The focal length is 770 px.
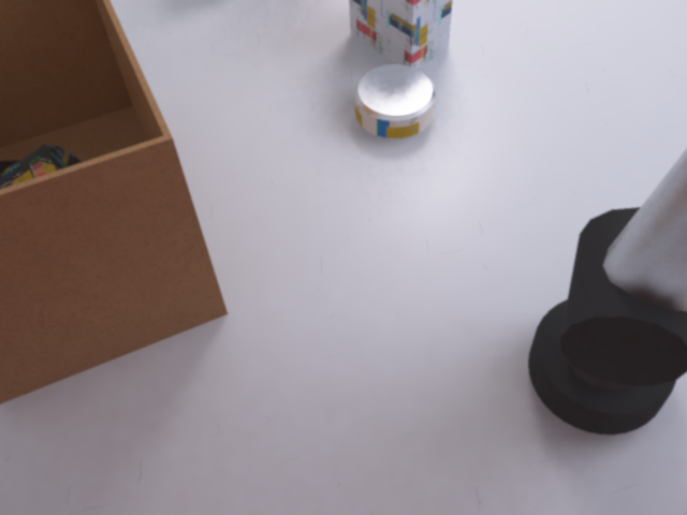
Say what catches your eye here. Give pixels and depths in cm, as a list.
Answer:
- can (394,101): 79.4 cm

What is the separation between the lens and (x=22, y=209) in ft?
1.666

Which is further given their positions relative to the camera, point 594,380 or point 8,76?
point 8,76

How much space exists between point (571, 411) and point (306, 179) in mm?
347

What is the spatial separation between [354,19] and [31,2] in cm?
34.4

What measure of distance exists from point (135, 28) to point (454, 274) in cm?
50.7

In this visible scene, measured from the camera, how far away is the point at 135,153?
1.680 ft

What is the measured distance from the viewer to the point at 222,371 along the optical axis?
0.659 m

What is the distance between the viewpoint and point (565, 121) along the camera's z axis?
32.11 inches

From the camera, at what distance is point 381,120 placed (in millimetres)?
787

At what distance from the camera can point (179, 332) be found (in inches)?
26.86

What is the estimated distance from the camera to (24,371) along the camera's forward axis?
63.3 centimetres

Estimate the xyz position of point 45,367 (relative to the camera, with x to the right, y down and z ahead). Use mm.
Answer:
(-241, 89, 640)

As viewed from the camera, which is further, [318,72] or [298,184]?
[318,72]

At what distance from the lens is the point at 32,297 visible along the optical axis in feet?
1.880

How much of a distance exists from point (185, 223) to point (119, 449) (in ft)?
0.629

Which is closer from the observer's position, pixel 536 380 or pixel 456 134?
pixel 536 380

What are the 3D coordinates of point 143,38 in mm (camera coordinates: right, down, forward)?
(-235, -259, 924)
